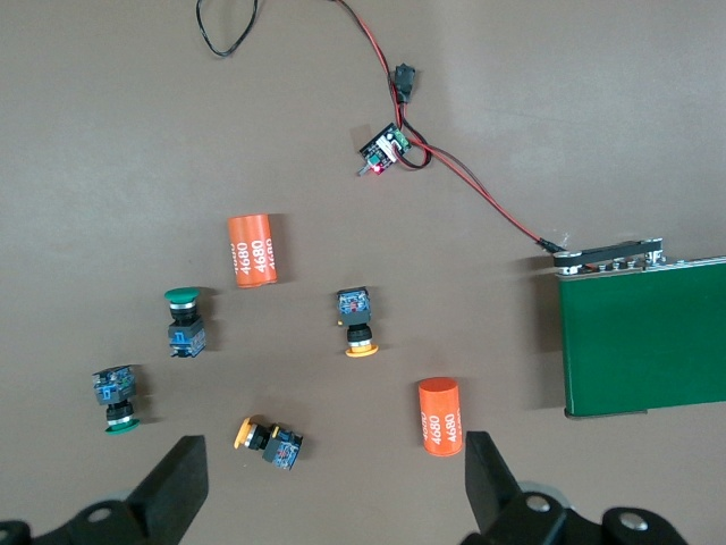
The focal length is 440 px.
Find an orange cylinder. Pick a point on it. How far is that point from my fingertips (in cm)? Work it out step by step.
Where the fingertips would meet: at (338, 443), depth ~ 16.4 cm
Orange cylinder: at (251, 239), depth ~ 48.6 cm
Ahead = object depth - fingertip depth = 48.6 - 16.4 = 32.2 cm
Right of the fingertips ~ -11.7 cm
Down from the fingertips ~ -10.5 cm
Total distance = sqrt(ahead**2 + right**2 + down**2) = sqrt(32.2**2 + (-11.7)**2 + (-10.5)**2) = 35.8 cm
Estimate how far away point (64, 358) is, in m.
0.56
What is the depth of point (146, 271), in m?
0.54
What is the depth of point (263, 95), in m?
0.50
